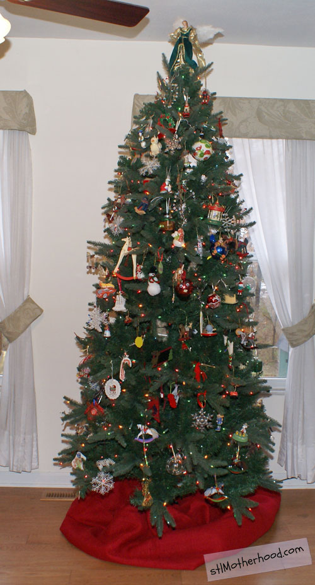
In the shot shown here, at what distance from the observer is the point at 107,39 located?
117 inches

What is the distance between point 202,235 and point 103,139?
3.87 ft

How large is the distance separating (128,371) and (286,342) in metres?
1.31

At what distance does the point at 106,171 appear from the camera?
3.04 meters

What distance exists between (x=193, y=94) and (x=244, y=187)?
0.88m

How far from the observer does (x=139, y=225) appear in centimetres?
232

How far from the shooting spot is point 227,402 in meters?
2.30

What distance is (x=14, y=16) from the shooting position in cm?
269

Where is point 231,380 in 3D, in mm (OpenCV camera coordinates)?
(373, 442, 2332)

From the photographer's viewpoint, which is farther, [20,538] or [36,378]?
[36,378]

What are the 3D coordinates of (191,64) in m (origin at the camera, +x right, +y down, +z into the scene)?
(0.18, -1.22, 2.48)

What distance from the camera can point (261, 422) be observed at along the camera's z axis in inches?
99.0

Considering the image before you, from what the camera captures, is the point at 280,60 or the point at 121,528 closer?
the point at 121,528

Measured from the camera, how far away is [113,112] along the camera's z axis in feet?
9.90

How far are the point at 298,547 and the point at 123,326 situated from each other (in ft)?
5.00

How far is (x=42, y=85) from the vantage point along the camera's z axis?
2.99 meters

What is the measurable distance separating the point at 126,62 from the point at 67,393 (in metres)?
2.20

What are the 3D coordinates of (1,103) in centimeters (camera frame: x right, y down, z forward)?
(-98, -119, 291)

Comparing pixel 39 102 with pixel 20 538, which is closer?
pixel 20 538

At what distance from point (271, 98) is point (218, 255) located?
1.38m

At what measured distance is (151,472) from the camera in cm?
233
